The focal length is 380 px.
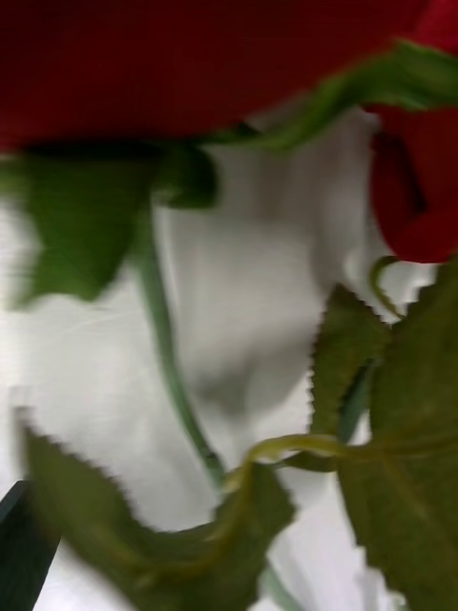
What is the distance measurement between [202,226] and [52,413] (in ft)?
0.202

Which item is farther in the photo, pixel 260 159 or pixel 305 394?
pixel 305 394

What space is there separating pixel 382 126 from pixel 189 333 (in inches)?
2.66

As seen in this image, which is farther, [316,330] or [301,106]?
[316,330]

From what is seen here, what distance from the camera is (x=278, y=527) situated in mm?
62

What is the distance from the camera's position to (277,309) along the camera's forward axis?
0.099 meters

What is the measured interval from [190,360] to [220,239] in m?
0.033

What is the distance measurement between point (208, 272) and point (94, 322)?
0.030 m

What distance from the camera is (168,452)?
4.23 inches

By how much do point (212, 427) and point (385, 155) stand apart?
0.084 metres

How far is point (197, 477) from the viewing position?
0.113 meters

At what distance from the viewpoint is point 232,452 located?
11.2 cm

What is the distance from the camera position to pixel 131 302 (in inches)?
3.55

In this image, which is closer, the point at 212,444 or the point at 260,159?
the point at 260,159

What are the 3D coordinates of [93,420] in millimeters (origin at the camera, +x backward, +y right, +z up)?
(-99, -36, -31)

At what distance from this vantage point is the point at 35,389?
0.093m

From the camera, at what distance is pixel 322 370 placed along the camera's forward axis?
9.9cm

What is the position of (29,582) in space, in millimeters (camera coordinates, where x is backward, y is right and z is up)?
(-85, -45, -63)

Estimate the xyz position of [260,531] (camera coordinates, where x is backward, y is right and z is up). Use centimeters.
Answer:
(-6.2, 0.6, -3.8)

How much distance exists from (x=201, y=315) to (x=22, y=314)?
42mm

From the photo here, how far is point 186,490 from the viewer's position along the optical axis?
11.4 cm
